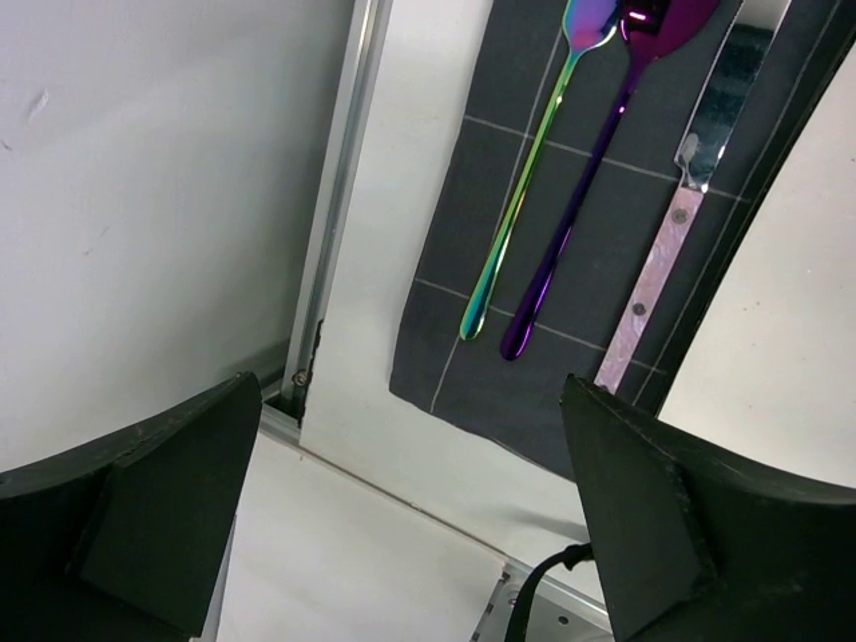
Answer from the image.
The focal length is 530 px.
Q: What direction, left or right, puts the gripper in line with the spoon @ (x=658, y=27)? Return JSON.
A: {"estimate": "right"}
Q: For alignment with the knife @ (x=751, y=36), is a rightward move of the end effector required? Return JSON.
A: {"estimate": true}
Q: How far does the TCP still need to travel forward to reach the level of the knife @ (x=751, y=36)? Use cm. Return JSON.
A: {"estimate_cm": 13.9}
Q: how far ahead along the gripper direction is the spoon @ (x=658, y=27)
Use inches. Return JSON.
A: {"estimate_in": 5.9}
